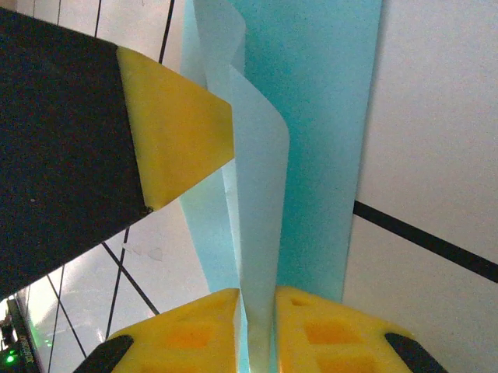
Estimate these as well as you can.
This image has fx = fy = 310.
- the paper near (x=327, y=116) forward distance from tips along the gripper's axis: 3 cm
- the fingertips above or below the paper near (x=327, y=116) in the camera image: below
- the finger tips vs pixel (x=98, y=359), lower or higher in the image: higher
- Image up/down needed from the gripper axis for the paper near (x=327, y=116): up
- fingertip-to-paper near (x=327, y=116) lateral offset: right: 2 cm
